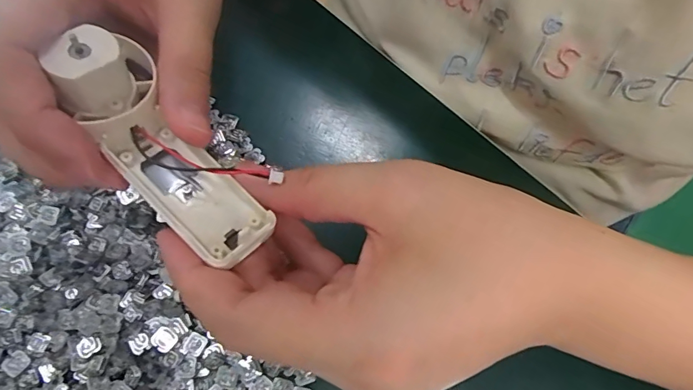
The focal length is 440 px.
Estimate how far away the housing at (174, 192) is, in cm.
14.1
